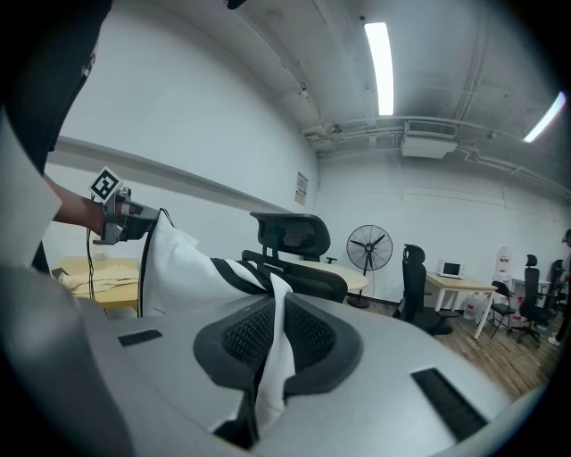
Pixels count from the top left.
The camera's distance to the surface at (394, 285) comes out to 2.0 m.
The surface at (248, 144) has a depth from the camera of 1.4 m.
The estimated distance from the surface at (220, 176) to the surface at (394, 285) is 3.2 m.
The depth at the surface at (220, 176) is 1.2 m.
When the surface at (282, 229) and the surface at (319, 176) are compared by distance to the camera, the closer is the surface at (282, 229).
Along the optical axis, the surface at (284, 174) is offset behind the surface at (247, 153) by 0.6 m.
